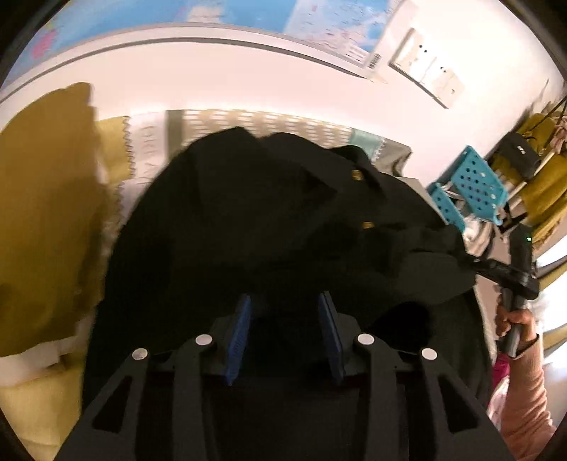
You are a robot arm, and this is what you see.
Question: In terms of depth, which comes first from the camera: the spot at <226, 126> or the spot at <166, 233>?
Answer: spot at <166, 233>

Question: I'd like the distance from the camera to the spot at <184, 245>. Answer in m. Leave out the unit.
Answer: 0.148

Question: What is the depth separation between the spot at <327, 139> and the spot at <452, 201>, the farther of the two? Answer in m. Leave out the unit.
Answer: 0.316

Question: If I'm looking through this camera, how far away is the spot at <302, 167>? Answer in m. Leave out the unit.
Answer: 0.210

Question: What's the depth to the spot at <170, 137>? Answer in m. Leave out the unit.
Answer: 0.211

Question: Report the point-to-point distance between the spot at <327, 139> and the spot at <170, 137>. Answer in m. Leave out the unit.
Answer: 0.233

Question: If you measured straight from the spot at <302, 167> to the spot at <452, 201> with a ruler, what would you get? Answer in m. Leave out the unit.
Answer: 0.752

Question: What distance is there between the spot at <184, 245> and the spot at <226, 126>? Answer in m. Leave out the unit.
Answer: 0.168

